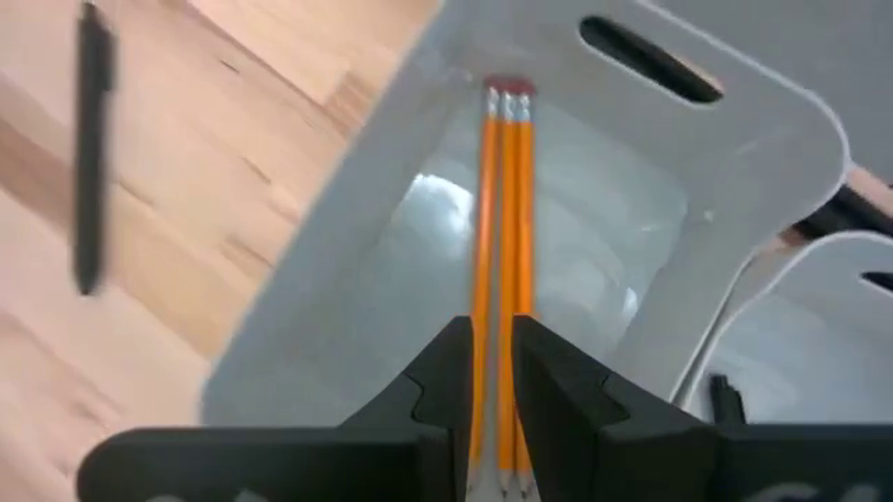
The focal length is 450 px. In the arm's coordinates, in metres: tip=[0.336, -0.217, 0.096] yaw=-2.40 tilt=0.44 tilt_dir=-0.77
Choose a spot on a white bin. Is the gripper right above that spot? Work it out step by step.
White bin: pixel (801, 340)
Where the gripper would land: (476, 311)
Gap right in the picture ≈ 0.151 m
Gap up in the picture ≈ -0.012 m
Picture right, in the arm's axes = (cos(yaw), sin(yaw)) = (cos(-2.40), sin(-2.40)) = (-0.737, -0.675)
Picture up, in the arm's axes = (-sin(yaw), cos(yaw)) = (0.675, -0.737)
Move = gap right × picture right + gap up × picture up = 0.151 × (-0.737, -0.675) + (-0.012) × (0.675, -0.737) = (-0.119, -0.093) m
New position = tip + move = (0.336, -0.217) + (-0.119, -0.093) = (0.217, -0.310) m
Length of the move = √((-0.119)² + (-0.093)²) = 0.151 m
Lined up (within 0.02 m)? 0.151 ≥ 0.02, so no
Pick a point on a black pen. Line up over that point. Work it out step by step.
Black pen: pixel (94, 36)
Where the gripper would land: (476, 311)
Gap right in the picture ≈ -0.191 m
Gap up in the picture ≈ 0.135 m
Picture right, in the arm's axes = (cos(yaw), sin(yaw)) = (cos(-2.40), sin(-2.40)) = (-0.737, -0.675)
Picture up, in the arm's axes = (-sin(yaw), cos(yaw)) = (0.675, -0.737)
Move = gap right × picture right + gap up × picture up = -0.191 × (-0.737, -0.675) + 0.135 × (0.675, -0.737) = (0.232, 0.029) m
New position = tip + move = (0.336, -0.217) + (0.232, 0.029) = (0.568, -0.188) m
Length of the move = √(0.232² + 0.029²) = 0.234 m
Lined up before moving (within 0.02 m)? 0.234 ≥ 0.02, so no
